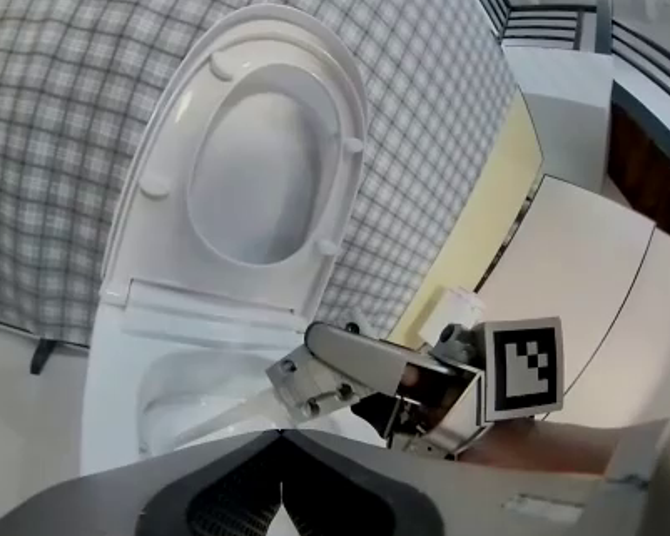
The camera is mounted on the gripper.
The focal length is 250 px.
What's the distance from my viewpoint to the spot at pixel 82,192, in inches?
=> 15
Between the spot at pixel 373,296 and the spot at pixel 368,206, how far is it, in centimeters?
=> 42
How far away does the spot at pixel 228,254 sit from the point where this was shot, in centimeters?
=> 41
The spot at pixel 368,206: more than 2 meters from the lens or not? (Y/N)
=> N.
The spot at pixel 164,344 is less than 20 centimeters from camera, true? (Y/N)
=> N.
